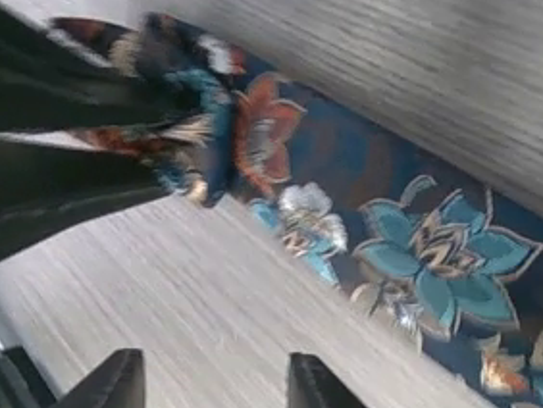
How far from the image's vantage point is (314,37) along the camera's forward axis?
0.645ft

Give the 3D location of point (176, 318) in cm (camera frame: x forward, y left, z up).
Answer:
(27.4, 3.5, -4.2)

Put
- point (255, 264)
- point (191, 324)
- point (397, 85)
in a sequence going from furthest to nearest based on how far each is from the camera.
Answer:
1. point (191, 324)
2. point (255, 264)
3. point (397, 85)

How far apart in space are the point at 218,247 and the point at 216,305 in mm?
21

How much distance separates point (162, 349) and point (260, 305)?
72 mm

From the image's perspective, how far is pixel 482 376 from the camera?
0.513 feet

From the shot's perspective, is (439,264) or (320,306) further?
(320,306)

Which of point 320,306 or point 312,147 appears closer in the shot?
point 312,147

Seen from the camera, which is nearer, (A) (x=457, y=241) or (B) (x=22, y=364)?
(A) (x=457, y=241)

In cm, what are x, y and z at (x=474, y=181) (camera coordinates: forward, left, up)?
(15.7, -4.1, 0.4)

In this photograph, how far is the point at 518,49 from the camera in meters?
0.151

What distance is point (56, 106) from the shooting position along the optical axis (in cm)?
17.9

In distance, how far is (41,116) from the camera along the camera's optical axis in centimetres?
17.7

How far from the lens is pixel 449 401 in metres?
0.175

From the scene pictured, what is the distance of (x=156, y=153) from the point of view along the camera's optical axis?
21.9 cm

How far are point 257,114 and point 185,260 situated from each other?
79 mm

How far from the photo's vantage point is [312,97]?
0.623 ft

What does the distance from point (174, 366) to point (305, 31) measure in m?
0.141

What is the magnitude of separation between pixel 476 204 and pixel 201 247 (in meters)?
0.119

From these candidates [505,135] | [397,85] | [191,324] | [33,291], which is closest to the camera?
[505,135]

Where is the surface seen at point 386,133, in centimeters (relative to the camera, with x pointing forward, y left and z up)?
(17.6, -2.6, 1.6)

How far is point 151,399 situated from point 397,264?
6.54 inches

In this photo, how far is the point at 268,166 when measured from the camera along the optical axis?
20.0 cm
